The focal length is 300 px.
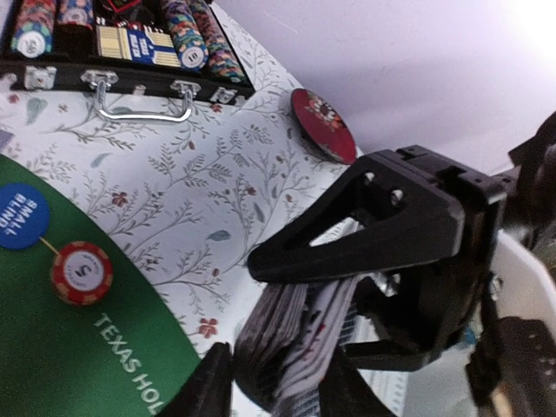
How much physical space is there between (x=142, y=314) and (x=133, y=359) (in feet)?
0.107

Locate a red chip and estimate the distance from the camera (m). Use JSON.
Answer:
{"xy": [82, 272], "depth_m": 0.155}

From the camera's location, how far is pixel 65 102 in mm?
209

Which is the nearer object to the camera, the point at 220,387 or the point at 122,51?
the point at 220,387

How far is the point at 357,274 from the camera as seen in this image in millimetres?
105

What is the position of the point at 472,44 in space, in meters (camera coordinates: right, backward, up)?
(0.386, -0.435, 0.313)

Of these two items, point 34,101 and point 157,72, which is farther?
point 157,72

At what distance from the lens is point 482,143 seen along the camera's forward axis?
539 millimetres

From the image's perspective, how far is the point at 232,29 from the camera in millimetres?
479

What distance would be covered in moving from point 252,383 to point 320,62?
611mm

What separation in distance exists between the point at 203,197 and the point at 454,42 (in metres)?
0.550

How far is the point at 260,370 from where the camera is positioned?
8.6 centimetres

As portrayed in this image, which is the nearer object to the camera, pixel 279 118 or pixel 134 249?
pixel 134 249

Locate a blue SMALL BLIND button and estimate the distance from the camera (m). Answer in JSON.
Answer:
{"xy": [19, 215], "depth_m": 0.146}

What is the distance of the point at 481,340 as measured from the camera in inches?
3.16

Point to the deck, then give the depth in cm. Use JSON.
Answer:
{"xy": [287, 339], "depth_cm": 9.0}

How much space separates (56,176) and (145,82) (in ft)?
0.432

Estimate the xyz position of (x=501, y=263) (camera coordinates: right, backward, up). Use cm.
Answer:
(9.8, -10.1, -2.6)

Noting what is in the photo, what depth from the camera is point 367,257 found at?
98mm

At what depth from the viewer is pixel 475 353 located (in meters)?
0.083
